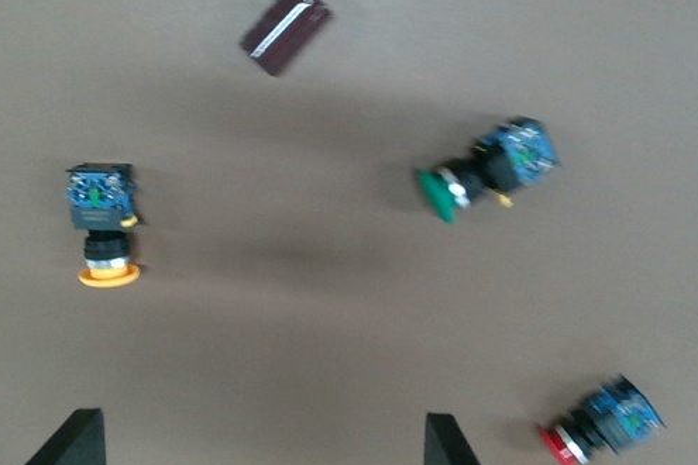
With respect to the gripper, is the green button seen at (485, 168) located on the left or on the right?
Right.
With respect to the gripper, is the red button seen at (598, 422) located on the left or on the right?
Right.
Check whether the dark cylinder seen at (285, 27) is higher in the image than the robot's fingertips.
Yes.
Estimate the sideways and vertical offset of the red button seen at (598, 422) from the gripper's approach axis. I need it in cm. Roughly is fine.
23 cm right and 11 cm down.
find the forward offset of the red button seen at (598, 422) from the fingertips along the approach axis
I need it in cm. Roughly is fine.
~22 cm.
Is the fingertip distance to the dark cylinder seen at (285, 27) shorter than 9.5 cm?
No.
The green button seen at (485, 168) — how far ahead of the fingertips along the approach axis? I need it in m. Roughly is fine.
~0.18 m.
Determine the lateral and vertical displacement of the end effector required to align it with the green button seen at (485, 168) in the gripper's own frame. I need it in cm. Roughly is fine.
12 cm right and 7 cm up.
